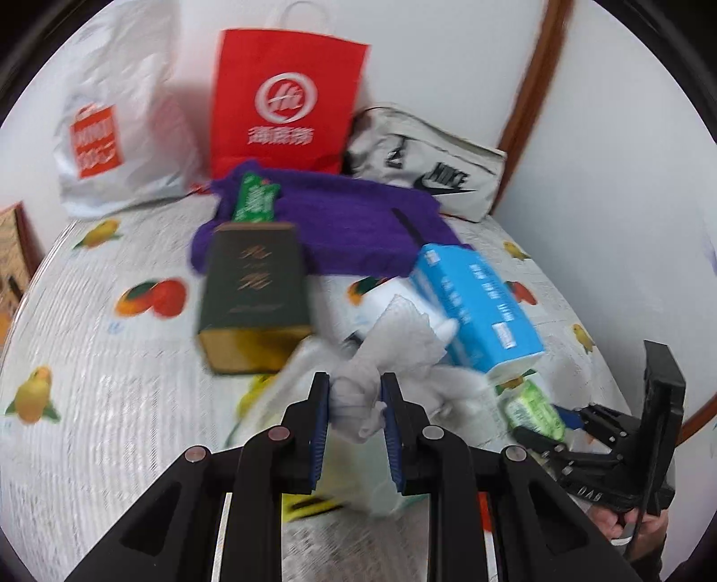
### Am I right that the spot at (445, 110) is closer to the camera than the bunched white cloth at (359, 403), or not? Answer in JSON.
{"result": false}

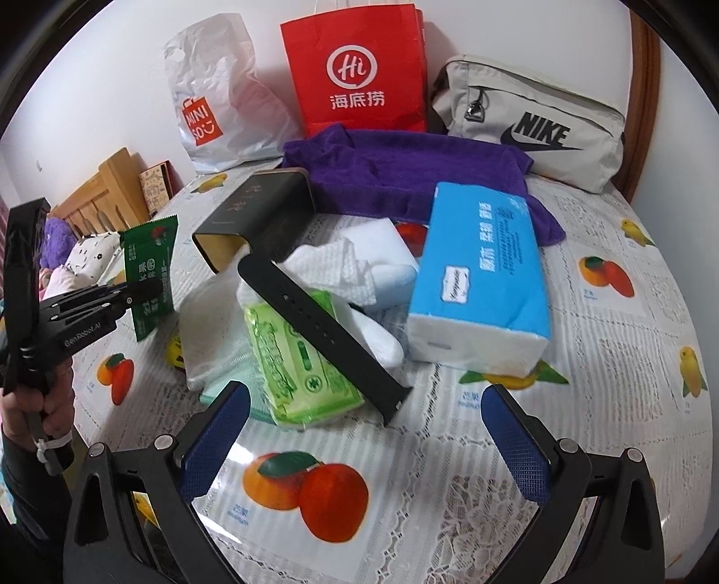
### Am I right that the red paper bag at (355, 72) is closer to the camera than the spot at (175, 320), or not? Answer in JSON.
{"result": false}

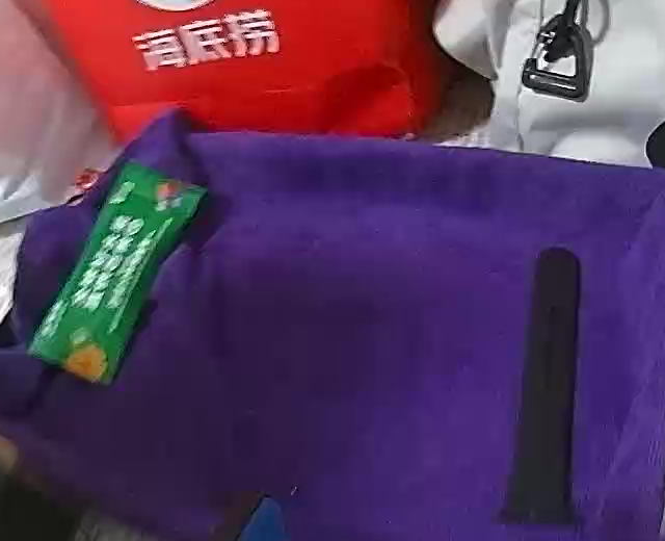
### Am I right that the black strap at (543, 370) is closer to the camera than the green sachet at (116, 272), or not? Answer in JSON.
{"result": true}

